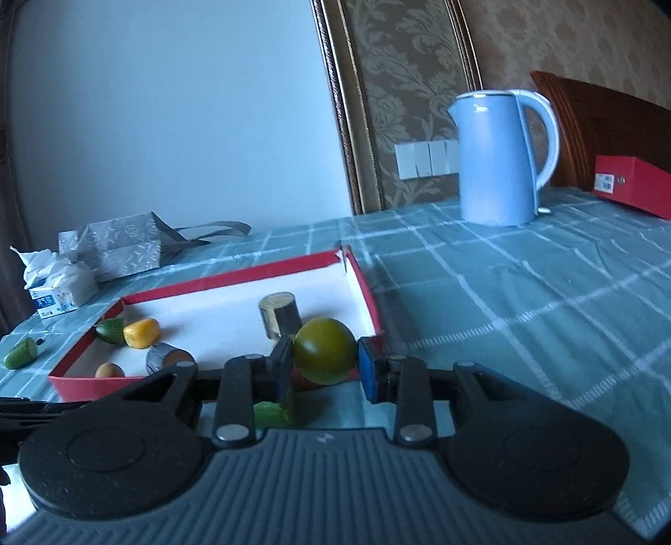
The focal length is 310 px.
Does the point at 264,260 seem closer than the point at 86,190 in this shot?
Yes

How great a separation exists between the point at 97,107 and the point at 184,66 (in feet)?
1.12

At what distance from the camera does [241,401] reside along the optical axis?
69 millimetres

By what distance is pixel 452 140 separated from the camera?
714mm

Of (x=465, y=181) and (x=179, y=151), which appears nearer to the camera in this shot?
(x=465, y=181)

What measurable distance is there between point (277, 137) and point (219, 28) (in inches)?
15.06

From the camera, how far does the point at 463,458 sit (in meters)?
0.04

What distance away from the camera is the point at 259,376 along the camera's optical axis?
3.61 inches

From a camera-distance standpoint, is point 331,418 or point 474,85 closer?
point 331,418

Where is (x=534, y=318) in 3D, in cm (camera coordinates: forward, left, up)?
(22.9, -18.6, -4.6)

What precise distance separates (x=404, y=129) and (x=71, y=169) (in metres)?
1.07

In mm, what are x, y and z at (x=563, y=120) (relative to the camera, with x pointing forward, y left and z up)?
(638, -700, 430)

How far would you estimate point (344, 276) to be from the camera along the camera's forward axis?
0.38 metres

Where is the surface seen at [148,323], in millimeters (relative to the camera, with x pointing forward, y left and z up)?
(302, 192, -62)

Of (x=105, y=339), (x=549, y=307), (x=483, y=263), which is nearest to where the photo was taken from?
(x=549, y=307)

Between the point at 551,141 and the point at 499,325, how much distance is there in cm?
38.5

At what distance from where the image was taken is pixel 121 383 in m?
0.20

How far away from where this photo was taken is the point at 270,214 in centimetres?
82.6

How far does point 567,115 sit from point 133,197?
1338 millimetres

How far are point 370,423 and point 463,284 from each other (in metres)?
0.20

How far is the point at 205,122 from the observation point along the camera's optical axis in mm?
743

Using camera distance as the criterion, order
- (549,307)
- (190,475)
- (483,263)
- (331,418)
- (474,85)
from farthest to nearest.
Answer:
(474,85) → (483,263) → (549,307) → (331,418) → (190,475)

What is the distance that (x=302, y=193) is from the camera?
2.636ft
